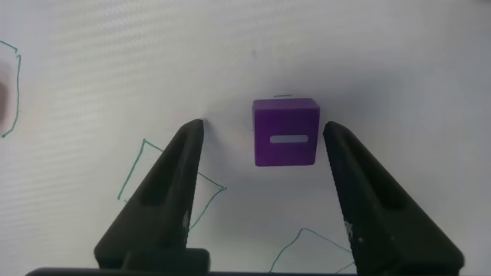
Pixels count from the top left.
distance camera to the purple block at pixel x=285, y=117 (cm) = 11
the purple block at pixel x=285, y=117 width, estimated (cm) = 3
